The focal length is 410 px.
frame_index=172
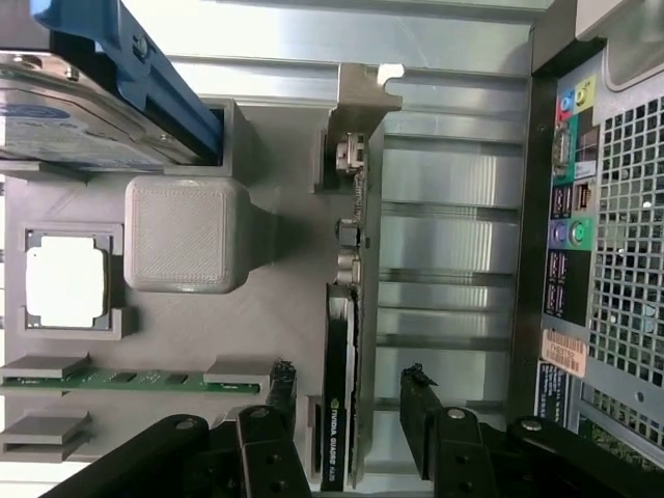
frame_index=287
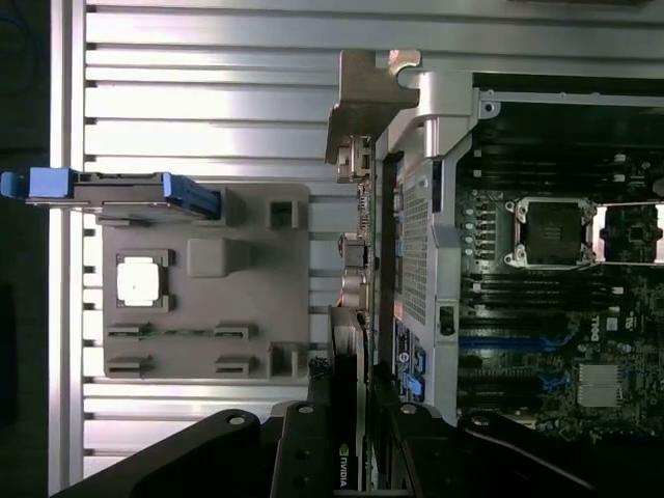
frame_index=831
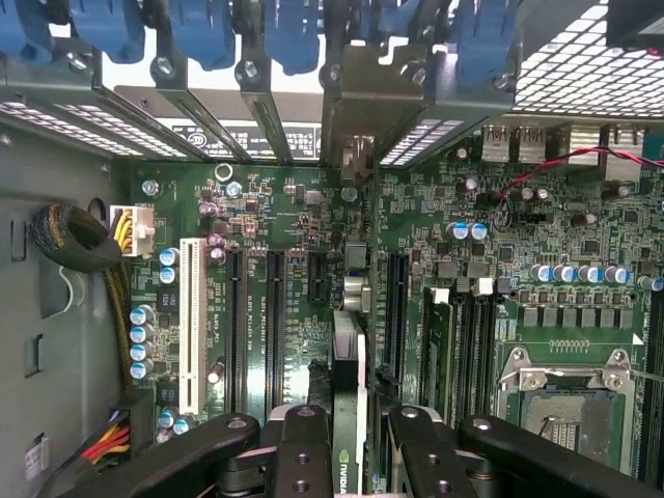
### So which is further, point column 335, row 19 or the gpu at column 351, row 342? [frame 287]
point column 335, row 19

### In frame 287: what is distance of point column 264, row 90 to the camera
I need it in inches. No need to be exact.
17

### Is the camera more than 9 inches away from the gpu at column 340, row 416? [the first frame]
Nope.

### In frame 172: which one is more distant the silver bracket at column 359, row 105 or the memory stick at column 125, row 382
memory stick

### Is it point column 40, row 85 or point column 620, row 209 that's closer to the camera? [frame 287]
point column 620, row 209

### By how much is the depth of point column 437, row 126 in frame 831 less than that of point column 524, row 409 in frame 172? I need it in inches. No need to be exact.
4

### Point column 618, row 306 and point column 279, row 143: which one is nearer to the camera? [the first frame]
point column 618, row 306

